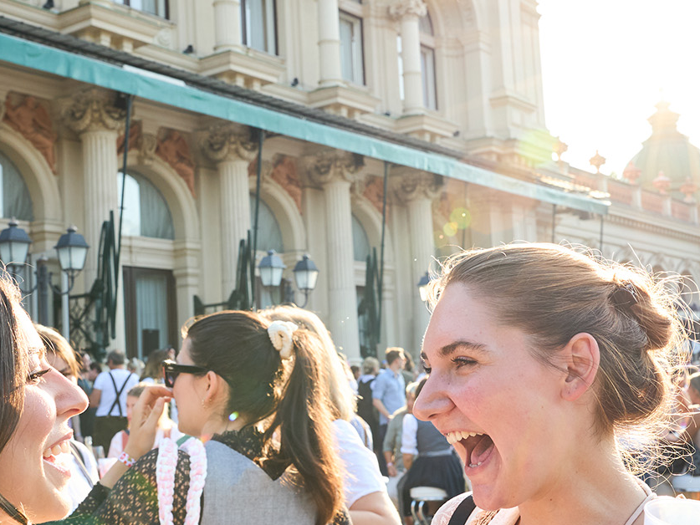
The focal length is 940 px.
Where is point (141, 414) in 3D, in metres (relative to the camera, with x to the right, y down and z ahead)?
(-0.75, 0.55, 3.36)

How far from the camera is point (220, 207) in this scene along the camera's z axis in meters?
18.6

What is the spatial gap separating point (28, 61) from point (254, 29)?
926 cm

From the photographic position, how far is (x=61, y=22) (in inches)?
627

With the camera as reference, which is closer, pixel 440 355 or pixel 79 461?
pixel 440 355

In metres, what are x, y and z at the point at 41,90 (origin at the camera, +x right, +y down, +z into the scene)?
(-5.18, -2.87, 15.99)

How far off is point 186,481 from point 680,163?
168 ft

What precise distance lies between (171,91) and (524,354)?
13.4m

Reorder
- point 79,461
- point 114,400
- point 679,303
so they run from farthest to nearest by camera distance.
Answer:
1. point 114,400
2. point 79,461
3. point 679,303

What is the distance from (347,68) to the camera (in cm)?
2343

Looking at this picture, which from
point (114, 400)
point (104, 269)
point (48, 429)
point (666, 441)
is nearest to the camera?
point (48, 429)

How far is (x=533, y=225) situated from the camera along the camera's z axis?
25.7m

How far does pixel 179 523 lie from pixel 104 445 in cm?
433

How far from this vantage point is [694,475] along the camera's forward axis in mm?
7853

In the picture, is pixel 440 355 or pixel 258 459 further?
pixel 258 459

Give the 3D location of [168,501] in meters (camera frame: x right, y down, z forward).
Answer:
(-0.50, 0.66, 2.56)

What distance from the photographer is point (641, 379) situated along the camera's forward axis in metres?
1.81

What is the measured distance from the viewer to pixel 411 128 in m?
23.0

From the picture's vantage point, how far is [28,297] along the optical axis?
47.5 feet

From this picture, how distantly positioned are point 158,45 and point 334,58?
453 centimetres

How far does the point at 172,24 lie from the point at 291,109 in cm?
305

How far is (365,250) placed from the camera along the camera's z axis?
22.8m

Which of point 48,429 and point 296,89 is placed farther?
point 296,89
